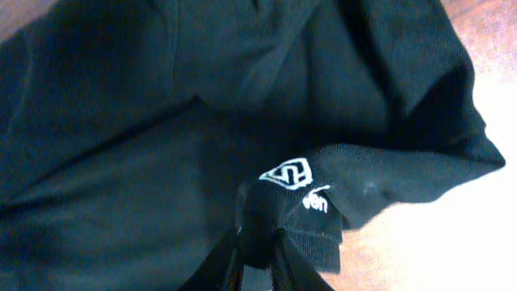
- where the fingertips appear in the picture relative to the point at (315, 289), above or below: above
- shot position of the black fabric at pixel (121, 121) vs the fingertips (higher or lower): higher
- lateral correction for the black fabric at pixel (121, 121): left
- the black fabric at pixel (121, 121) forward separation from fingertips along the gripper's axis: 12.6 centimeters
